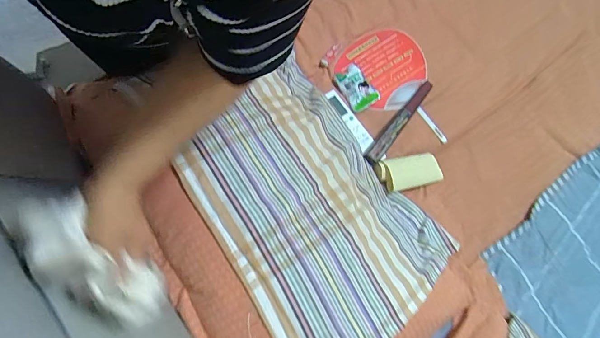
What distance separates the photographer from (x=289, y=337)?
54.6cm

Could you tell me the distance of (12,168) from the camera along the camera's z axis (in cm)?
59.6

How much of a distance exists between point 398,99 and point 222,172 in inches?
18.82

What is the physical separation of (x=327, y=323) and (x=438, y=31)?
2.691 feet

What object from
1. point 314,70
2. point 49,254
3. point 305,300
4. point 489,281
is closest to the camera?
point 49,254

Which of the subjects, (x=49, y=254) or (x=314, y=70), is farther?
(x=314, y=70)

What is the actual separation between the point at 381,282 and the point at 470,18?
0.820 m

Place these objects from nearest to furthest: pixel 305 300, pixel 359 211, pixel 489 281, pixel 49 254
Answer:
pixel 49 254 → pixel 305 300 → pixel 359 211 → pixel 489 281

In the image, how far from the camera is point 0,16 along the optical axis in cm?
87.5

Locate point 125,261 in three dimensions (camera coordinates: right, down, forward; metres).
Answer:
(-0.190, 0.101, 0.391)

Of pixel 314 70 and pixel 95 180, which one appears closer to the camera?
pixel 95 180

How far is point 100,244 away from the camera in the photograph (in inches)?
14.71

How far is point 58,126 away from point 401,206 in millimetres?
675

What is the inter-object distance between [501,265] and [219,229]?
57.0 centimetres

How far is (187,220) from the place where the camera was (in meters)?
0.583

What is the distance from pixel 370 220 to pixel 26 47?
3.066 ft

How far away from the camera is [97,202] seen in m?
0.387

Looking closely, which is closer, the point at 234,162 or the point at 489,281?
the point at 234,162

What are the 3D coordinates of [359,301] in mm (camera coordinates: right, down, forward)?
(95, 212, 576)

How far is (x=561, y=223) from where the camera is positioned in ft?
2.685

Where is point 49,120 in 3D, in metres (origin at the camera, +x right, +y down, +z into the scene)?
(-0.447, -0.087, 0.640)

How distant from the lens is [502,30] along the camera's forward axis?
39.86 inches

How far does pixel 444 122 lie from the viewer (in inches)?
36.65
